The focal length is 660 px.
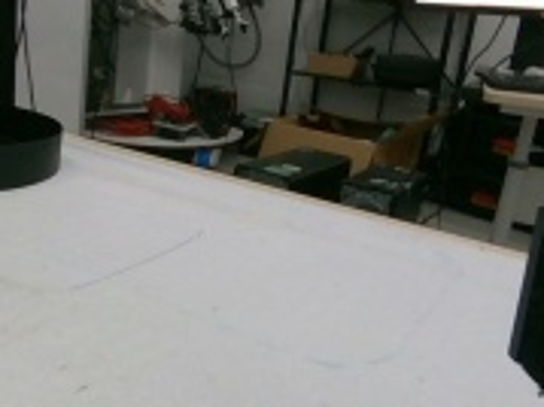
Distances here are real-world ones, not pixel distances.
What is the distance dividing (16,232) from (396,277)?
205 mm

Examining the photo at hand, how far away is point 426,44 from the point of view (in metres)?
3.18

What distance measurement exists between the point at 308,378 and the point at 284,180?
1.44 metres

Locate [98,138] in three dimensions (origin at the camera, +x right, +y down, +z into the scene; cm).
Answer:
(-78.4, -29.8, 291.9)

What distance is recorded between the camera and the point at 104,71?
3.09 m

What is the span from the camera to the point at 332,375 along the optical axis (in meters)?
0.26

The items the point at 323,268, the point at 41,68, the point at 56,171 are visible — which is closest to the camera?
the point at 323,268

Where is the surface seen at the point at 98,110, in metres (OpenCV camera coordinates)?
(-0.825, -0.445, 3.071)

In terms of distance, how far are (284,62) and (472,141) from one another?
42.44 inches

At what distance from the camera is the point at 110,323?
269 millimetres

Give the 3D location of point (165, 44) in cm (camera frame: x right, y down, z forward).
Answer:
(-50.9, -76.2, 312.3)

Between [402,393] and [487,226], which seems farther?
[487,226]

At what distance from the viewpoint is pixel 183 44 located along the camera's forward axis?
3.24 meters

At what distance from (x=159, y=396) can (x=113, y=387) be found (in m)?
0.02

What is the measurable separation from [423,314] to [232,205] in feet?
0.53

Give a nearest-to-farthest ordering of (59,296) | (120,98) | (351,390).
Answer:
(351,390), (59,296), (120,98)

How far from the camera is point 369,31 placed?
3272mm

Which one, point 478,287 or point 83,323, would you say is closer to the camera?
point 83,323

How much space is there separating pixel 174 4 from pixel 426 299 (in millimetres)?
2810

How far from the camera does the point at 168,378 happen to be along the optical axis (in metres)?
0.24

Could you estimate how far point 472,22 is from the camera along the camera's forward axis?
3021 mm

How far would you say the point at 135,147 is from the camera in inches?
115.42
